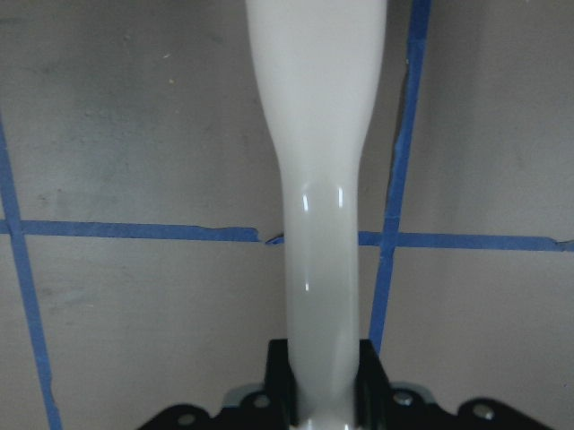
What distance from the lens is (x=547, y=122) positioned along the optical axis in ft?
0.786

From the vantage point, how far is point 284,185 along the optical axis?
0.127 meters

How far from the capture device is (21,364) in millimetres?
302

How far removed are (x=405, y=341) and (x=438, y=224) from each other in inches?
3.58

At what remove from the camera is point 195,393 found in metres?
0.312

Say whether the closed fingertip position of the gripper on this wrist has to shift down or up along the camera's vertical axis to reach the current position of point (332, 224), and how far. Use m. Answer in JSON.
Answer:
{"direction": "up", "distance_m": 0.055}

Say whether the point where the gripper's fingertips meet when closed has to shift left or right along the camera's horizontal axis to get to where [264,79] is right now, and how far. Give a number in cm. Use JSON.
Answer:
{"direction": "left", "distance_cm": 1.9}

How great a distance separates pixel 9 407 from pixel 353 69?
36.0 cm

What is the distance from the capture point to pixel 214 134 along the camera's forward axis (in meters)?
0.242

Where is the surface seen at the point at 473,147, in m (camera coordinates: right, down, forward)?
(0.109, -0.041, 0.244)

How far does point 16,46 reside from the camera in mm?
224

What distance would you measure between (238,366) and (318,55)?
0.816ft

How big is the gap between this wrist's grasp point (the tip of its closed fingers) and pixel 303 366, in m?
0.032

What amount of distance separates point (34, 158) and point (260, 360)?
0.651 feet

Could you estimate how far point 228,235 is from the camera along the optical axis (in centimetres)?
26.5

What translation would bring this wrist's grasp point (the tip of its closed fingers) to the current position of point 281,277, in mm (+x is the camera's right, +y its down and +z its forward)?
(-17, -17, 116)

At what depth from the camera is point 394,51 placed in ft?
0.735

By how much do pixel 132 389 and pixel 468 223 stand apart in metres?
0.266

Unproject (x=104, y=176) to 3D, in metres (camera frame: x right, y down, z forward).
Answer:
(-0.111, -0.024, 0.251)

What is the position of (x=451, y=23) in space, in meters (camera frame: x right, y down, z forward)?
(0.086, -0.102, 0.220)

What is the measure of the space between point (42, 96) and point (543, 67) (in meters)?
0.279

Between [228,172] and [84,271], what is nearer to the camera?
[228,172]

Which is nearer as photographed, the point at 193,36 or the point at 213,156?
the point at 193,36

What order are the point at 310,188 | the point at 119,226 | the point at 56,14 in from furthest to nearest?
the point at 119,226
the point at 56,14
the point at 310,188

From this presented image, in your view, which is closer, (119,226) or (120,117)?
(120,117)

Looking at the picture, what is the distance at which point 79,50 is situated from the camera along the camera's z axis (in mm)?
225

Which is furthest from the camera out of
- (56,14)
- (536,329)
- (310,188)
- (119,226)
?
(536,329)
